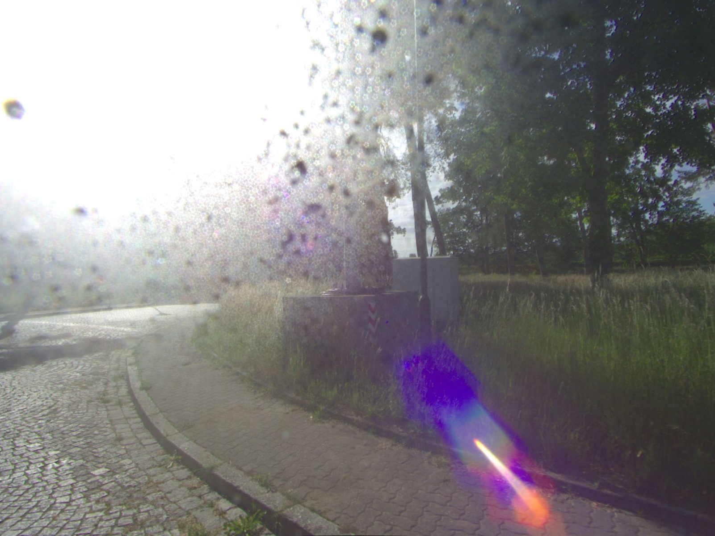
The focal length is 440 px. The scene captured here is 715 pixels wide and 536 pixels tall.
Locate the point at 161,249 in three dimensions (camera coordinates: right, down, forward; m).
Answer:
(-18.85, -1.69, 41.82)

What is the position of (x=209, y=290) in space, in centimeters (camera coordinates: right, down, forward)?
(-1043, 152, 3061)

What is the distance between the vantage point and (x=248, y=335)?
7.55m

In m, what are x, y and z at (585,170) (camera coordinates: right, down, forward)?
(7.67, -3.16, 14.97)

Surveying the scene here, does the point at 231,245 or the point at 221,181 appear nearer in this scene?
the point at 221,181

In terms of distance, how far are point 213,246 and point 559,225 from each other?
38354mm

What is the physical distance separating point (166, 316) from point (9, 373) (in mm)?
10076

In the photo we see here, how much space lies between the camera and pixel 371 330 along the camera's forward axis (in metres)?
5.20

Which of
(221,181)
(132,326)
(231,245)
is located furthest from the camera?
(231,245)

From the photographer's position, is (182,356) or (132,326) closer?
(182,356)

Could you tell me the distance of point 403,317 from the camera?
19.2 ft

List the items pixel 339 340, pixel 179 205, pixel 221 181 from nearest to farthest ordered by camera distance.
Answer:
pixel 339 340 → pixel 221 181 → pixel 179 205

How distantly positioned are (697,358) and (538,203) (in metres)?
12.9

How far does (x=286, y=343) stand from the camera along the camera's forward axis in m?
5.74

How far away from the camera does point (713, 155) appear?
1463cm

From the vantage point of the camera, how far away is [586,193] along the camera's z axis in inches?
699

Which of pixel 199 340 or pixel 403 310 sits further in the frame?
pixel 199 340

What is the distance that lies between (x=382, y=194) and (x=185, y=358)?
7.01 metres

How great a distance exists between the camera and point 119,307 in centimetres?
2203

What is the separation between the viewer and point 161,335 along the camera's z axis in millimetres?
11029

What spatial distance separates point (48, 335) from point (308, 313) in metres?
10.00

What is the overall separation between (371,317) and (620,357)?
2565 millimetres

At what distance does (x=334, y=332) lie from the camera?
5.46 metres
